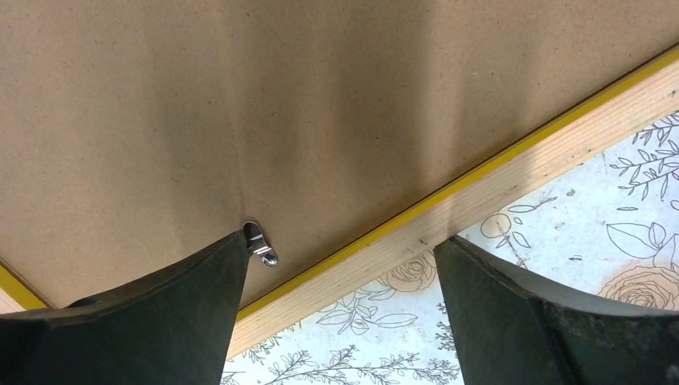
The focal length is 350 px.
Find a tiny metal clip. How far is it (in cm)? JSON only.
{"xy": [260, 249], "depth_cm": 15.3}
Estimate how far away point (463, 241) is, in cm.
12.7
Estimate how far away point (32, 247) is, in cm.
16.3
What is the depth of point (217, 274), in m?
0.114
